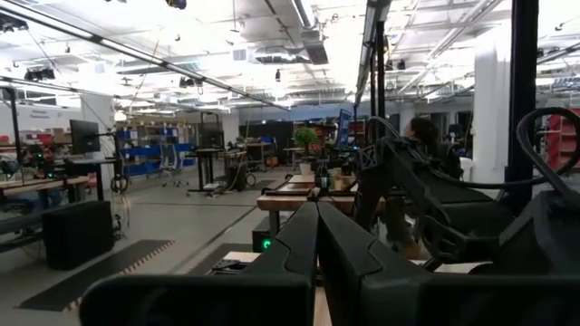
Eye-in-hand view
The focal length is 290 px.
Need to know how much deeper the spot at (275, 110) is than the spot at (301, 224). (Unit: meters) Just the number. 6.01
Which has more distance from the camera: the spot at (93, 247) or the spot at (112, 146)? spot at (112, 146)
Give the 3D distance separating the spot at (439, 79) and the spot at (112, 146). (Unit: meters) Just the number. 5.50
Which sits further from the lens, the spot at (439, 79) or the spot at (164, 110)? spot at (164, 110)
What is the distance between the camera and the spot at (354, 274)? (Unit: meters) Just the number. 0.06
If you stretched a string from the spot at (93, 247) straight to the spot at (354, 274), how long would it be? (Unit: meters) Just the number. 3.74
